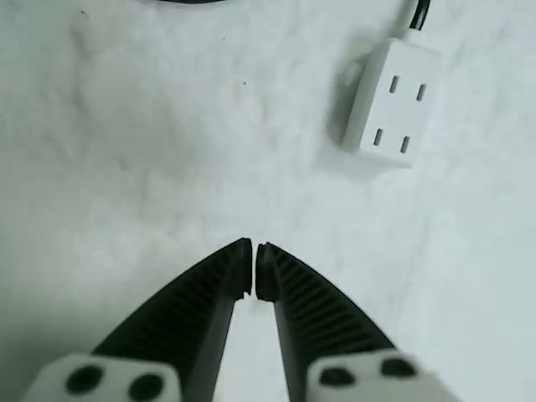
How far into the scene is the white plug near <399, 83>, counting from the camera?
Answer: 15.5 cm
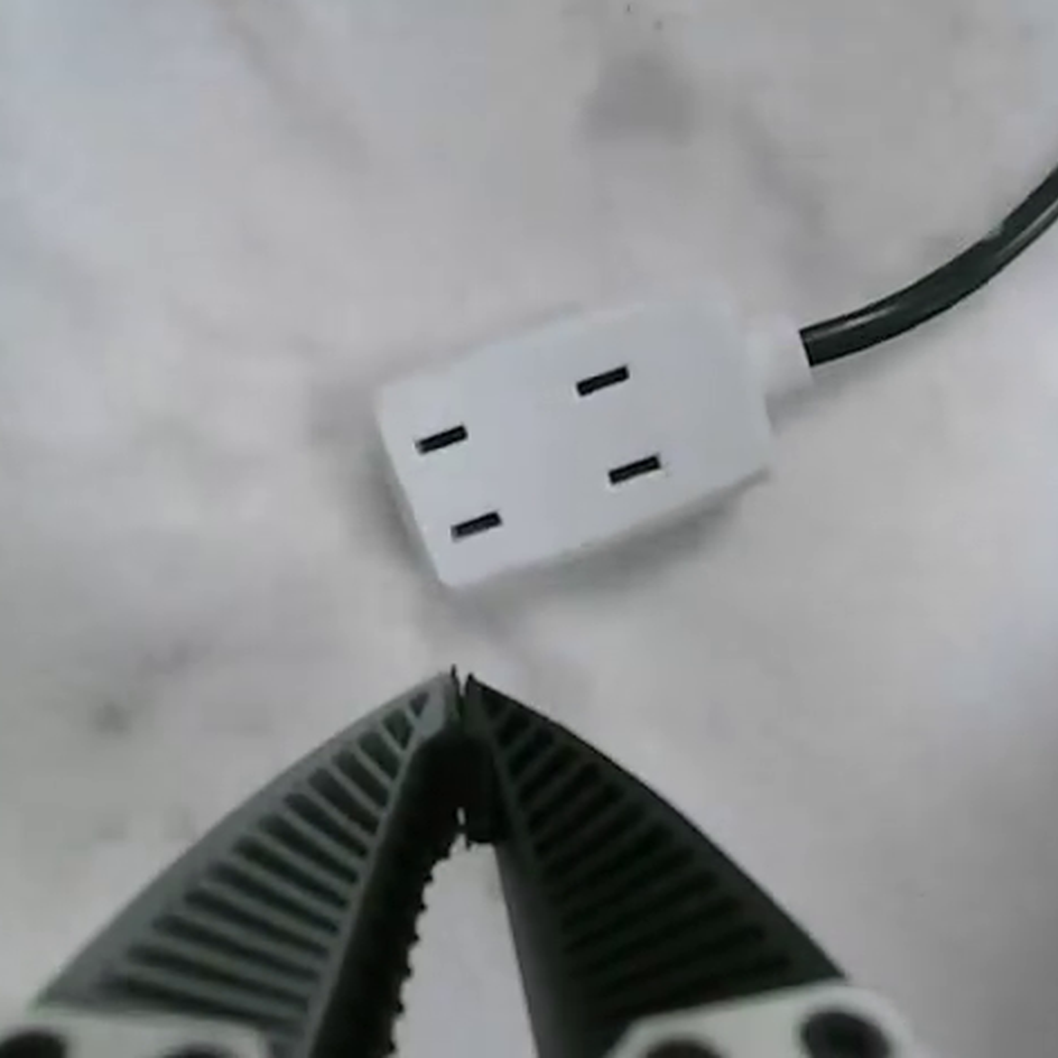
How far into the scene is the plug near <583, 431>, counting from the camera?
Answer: 14.7 cm
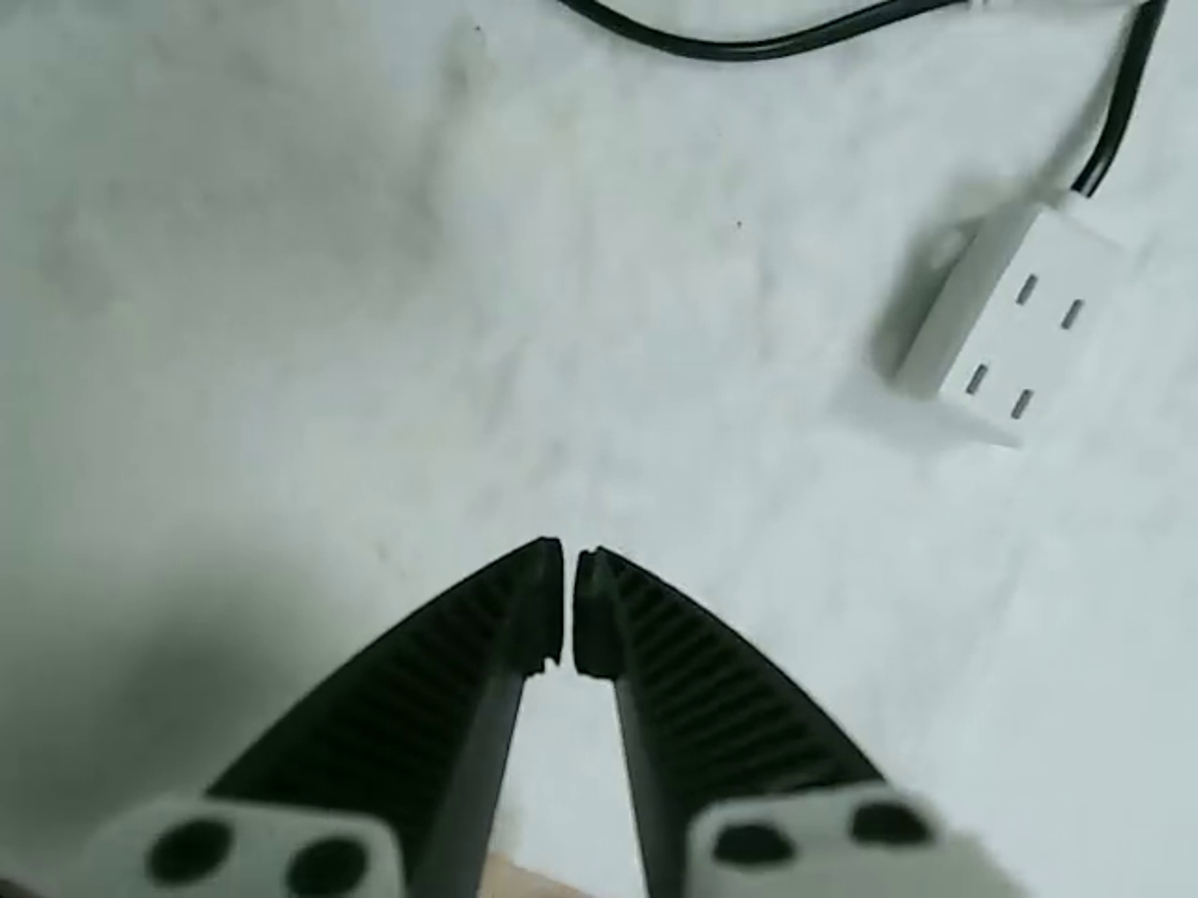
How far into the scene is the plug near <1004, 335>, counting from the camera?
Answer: 18.5 cm
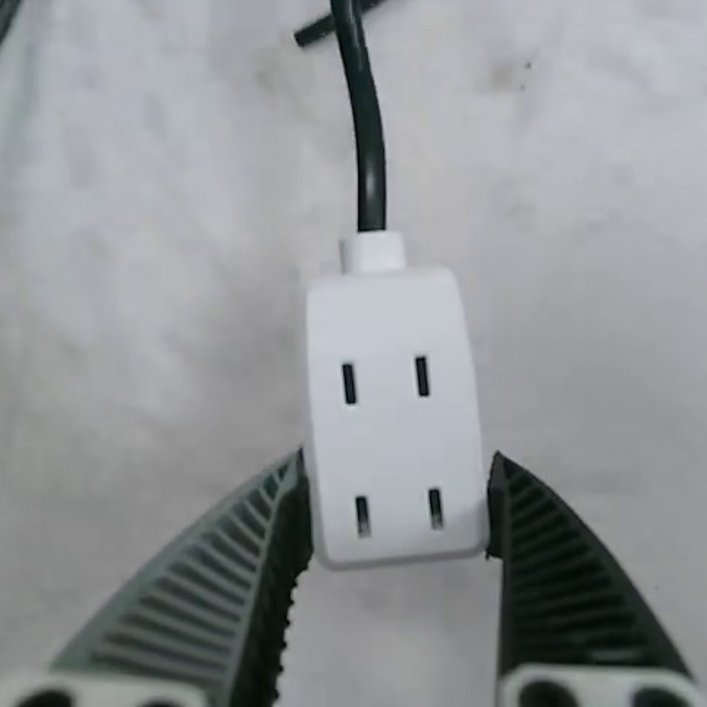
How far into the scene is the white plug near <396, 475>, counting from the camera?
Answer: 10.3 cm
